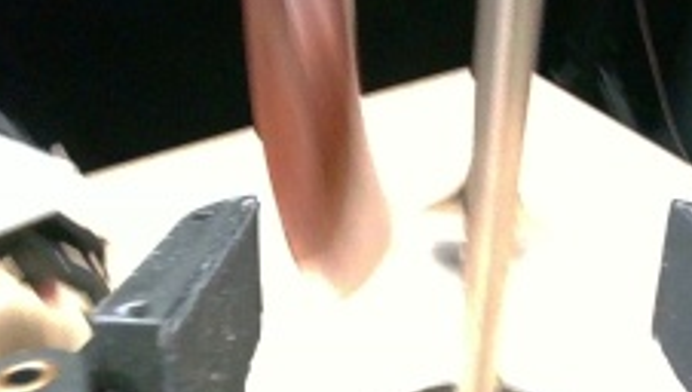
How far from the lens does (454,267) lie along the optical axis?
0.454 m

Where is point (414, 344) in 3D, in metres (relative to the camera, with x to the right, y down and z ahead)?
(0.042, 0.090, 0.402)

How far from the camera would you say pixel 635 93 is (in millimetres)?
1543

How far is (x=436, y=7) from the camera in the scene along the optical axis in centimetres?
136.5

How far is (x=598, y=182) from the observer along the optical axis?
1.728 feet

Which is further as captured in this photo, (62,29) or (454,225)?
(62,29)

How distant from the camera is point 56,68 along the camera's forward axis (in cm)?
110.3

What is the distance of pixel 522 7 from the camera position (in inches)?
6.92

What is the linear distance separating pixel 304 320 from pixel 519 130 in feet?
0.844

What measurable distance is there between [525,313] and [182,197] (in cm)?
27.8

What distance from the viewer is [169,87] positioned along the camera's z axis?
1198 mm

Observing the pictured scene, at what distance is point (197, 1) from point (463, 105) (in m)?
0.663

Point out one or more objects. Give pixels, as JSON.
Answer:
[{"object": "blurred dark brown wooden spoon", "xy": [313, 133]}]

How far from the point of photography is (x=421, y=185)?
53.5 cm

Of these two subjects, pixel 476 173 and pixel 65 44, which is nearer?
pixel 476 173

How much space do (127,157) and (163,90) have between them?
0.146 m

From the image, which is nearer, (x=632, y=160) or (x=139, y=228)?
(x=139, y=228)

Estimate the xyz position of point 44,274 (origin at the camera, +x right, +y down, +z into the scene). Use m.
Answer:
(-0.154, 0.040, 0.354)
